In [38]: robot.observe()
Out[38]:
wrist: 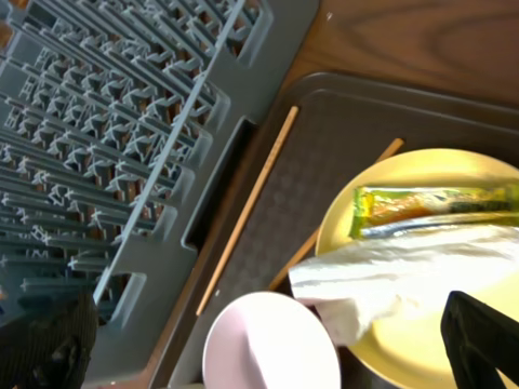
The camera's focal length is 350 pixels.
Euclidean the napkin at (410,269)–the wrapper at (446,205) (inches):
2.3
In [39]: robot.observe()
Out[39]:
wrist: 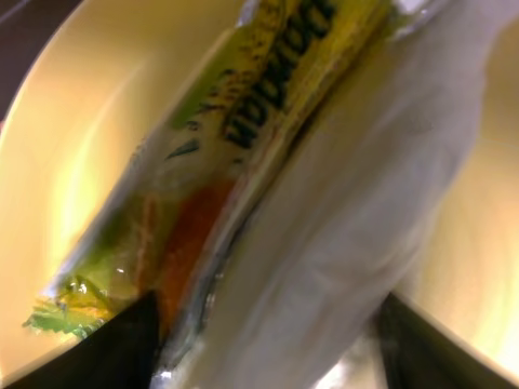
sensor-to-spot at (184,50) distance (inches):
4.0
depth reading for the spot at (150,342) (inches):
3.6
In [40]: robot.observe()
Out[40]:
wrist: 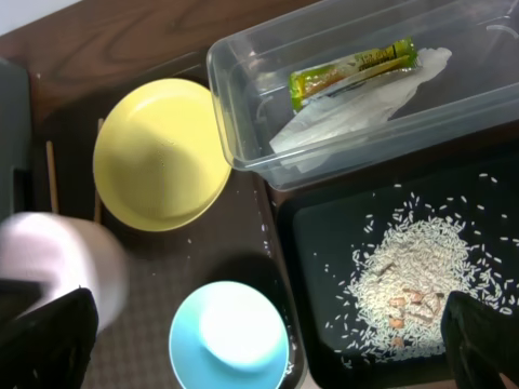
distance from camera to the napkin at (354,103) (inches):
14.0
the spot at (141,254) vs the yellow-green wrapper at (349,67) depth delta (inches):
2.2
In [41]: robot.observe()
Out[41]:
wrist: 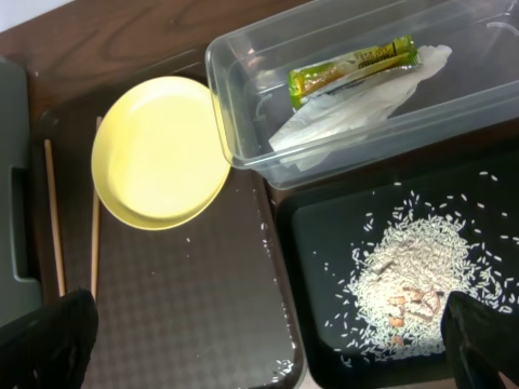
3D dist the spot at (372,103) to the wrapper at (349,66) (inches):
1.9
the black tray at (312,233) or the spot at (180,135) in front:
black tray at (312,233)
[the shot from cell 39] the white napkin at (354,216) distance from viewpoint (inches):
3.6
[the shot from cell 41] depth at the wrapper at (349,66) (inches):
14.3
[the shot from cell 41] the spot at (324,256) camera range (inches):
14.4
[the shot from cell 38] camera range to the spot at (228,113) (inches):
13.7
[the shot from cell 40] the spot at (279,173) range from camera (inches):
13.6
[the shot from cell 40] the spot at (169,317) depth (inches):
15.7
